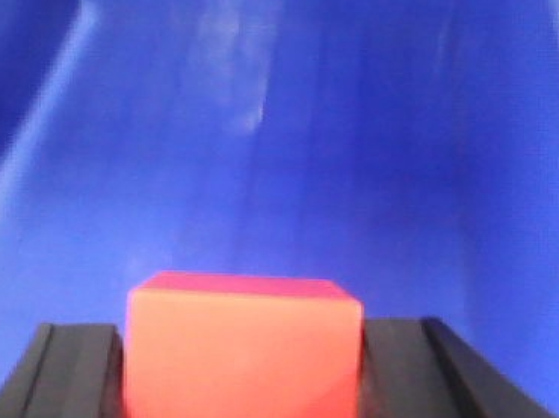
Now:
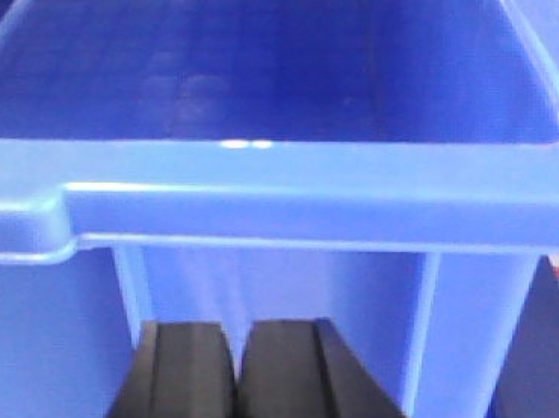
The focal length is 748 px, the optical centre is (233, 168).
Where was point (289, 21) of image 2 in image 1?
[373, 66]
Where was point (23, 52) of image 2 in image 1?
[92, 87]
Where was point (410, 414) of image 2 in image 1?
out of view
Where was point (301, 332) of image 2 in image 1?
on the gripper
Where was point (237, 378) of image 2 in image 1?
on the gripper
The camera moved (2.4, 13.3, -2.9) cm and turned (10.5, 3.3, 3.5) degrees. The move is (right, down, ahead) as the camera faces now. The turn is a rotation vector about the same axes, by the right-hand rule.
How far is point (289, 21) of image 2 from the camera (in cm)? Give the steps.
In image 1: (373, 66)
Lens distortion: small
With the camera's turn undone = (373, 66) rotated by (-10.5, -3.3, -3.5) degrees = (326, 197)
Shift in y = 197 - 21 = 176 px
Pixels from centre = 197 - 168 = 29 px
Depth = (focal length * move down - pixels from centre * move ahead) / shift = (748 * 13.3 - 29 * (-2.9)) / 176 = (9948.4 - (-84.1)) / 176 = 10032.5 / 176 = 57.0 cm
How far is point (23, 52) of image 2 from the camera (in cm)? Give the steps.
In image 1: (92, 87)
Lens distortion: small
With the camera's turn undone = (92, 87) rotated by (-10.5, -3.3, -3.5) degrees = (47, 234)
Shift in y = 234 - 52 = 182 px
Pixels from centre = 234 - 168 = 66 px
Depth = (focal length * move down - pixels from centre * move ahead) / shift = (748 * 13.3 - 66 * (-2.9)) / 182 = (9948.4 - (-191.4)) / 182 = 10139.8 / 182 = 55.7 cm
